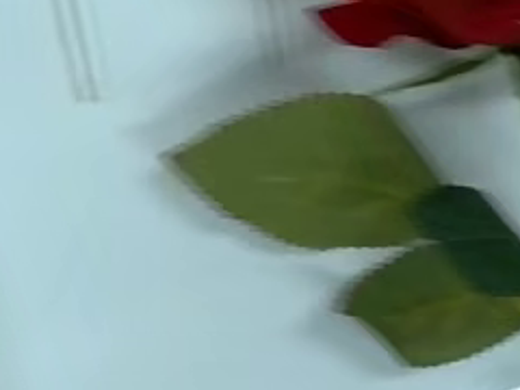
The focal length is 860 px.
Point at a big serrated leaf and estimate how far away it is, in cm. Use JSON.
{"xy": [423, 304], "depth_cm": 21.2}
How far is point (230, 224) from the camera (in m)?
0.219
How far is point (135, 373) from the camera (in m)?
0.218
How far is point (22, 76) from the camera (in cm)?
20.3
